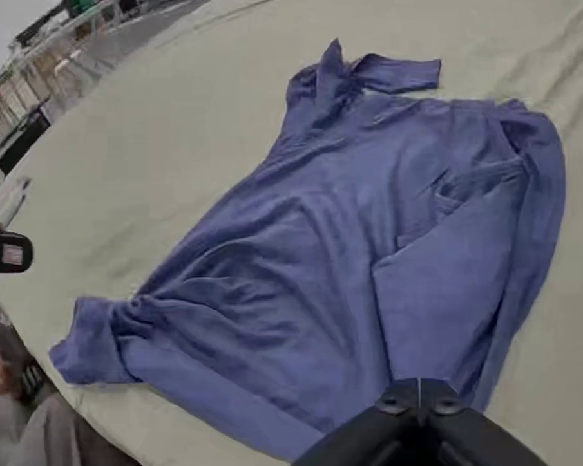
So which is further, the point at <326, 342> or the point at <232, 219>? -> the point at <232, 219>
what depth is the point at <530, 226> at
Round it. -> 25 centimetres
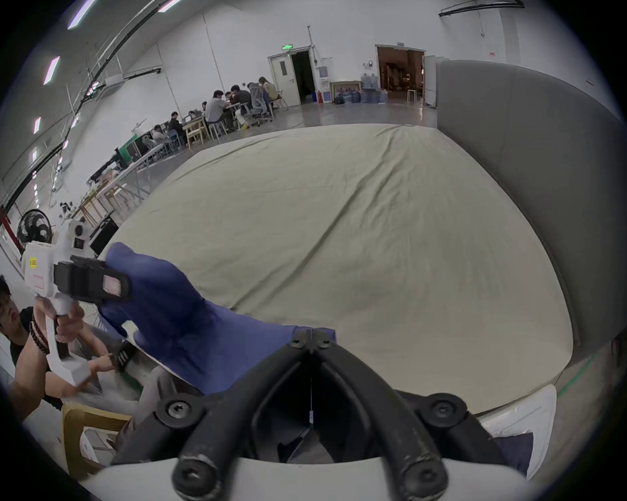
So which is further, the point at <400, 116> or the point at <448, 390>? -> the point at <400, 116>
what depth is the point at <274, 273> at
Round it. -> 40 centimetres
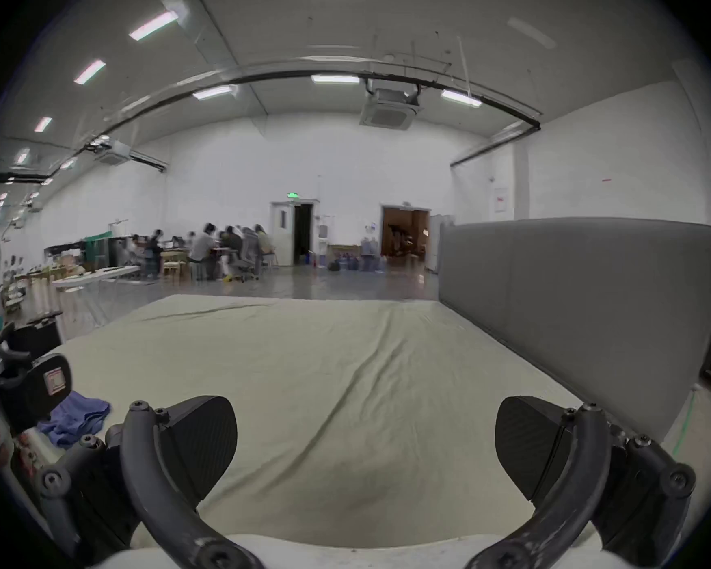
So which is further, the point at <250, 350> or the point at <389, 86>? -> the point at <389, 86>
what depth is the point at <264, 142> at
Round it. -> 629 centimetres
